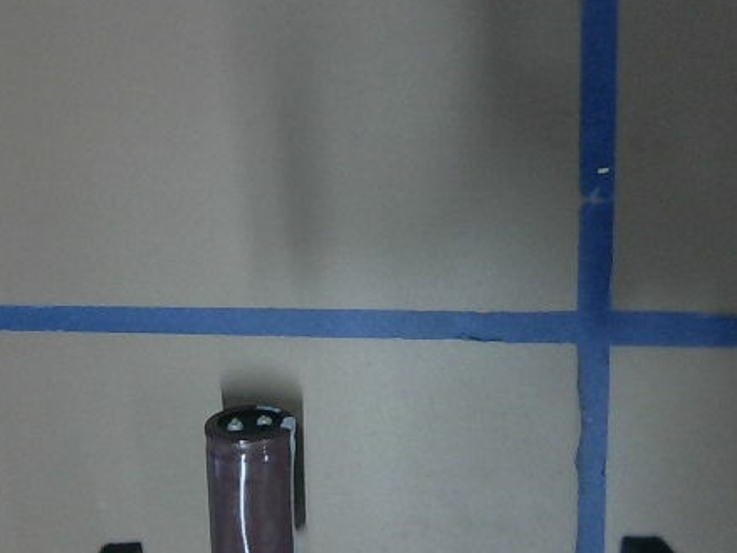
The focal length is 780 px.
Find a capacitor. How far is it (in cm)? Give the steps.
Pixel: (249, 436)
Endpoints: (209, 493), (292, 493)
Size in the image = 292 − 209 = 83 px
Physical size ≈ 2.7 cm
Depth = focal length × physical size / size in the image = 780 × 2.7 / 83 = 25.4 cm
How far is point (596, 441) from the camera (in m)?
0.243
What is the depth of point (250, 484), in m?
0.245
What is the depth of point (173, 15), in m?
0.246
